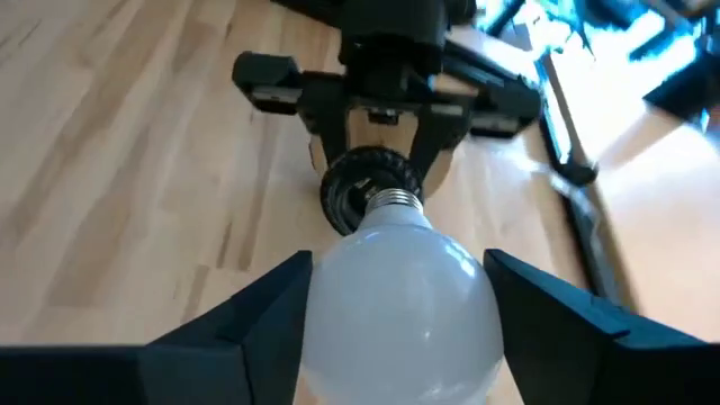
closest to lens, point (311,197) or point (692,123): Point (311,197)
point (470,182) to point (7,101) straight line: 49 centimeters
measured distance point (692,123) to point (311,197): 131 centimeters
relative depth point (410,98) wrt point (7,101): -8 centimeters
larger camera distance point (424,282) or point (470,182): Point (470,182)
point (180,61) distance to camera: 39 centimeters
